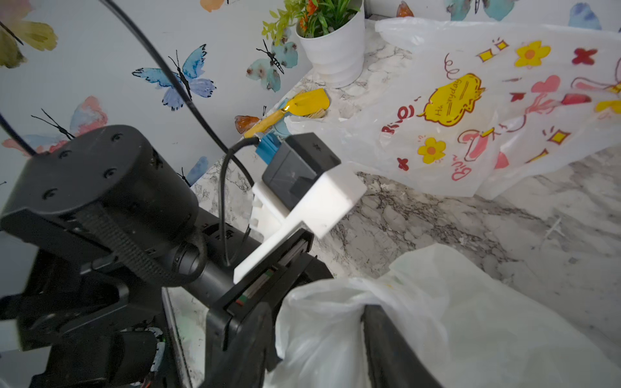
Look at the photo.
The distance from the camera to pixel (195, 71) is 452 mm.
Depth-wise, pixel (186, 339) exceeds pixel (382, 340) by 271 mm.
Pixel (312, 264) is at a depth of 149 mm.
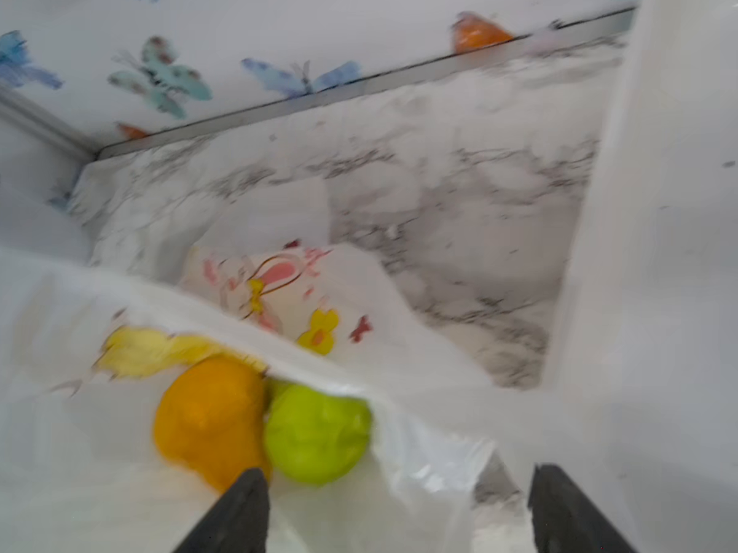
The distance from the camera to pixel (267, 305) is 265 mm.
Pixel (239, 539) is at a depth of 85 mm.
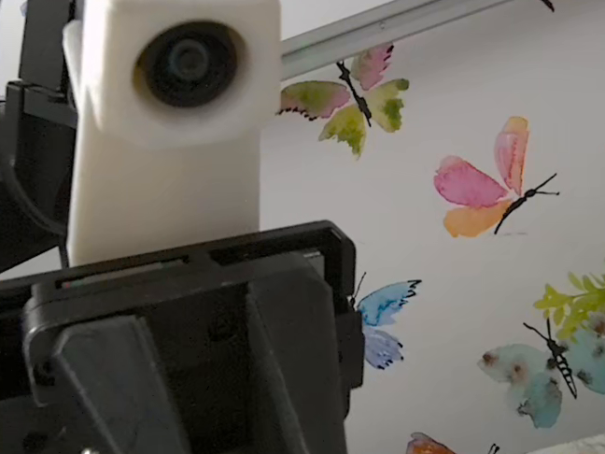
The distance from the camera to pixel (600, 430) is 621 mm.
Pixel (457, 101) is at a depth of 590 mm.
